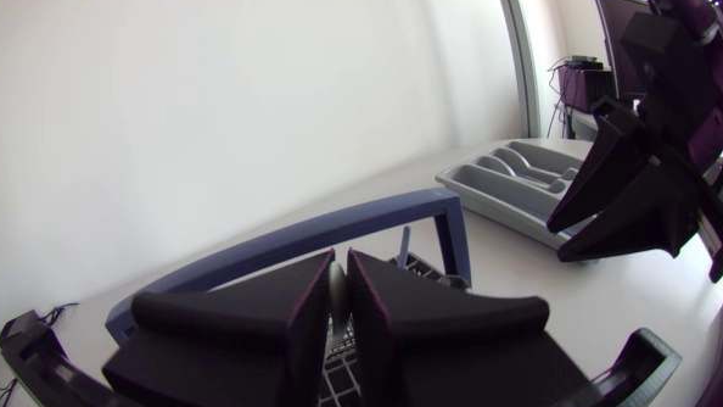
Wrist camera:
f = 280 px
(1) What is the depth value of pixel (321, 187) in centimeters?
Solution: 71.9
(2) What depth would a depth sensor at the camera report for pixel (569, 286) in centimeters?
Solution: 27.3
(3) quick check: pixel (559, 216) or pixel (276, 132) closer to cam?
Solution: pixel (559, 216)
(4) What's the depth to pixel (465, 191) in centimeters?
Solution: 47.0
(5) Please identify which of pixel (533, 28) and pixel (315, 63) is nearest the camera.
Solution: pixel (315, 63)
(6) Next, the distance between pixel (559, 216) and pixel (321, 187). Report lengths in centimeters.
Solution: 62.5
(7) how far away is pixel (276, 132) from pixel (465, 191)
Report lengths in centimeters.
Solution: 44.1
